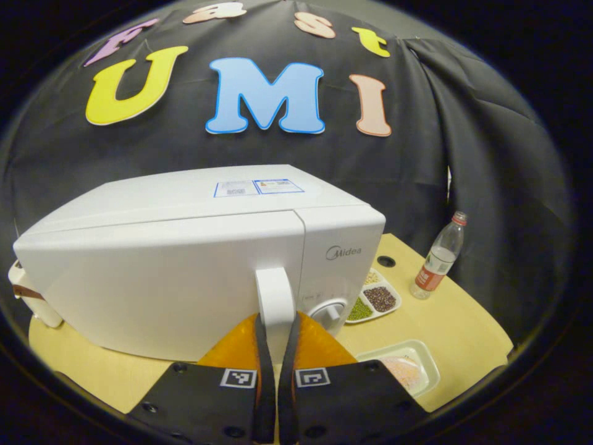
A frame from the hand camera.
* **nearer item, point (257, 230) vs point (323, 316):** Point (257, 230)
* **shallower of point (182, 246) and point (278, 186):** Point (182, 246)
* **point (239, 117) distance to camera:** 465 mm
* **point (159, 140) range from camera:** 403 mm
* **estimated depth of point (319, 307):** 172 mm
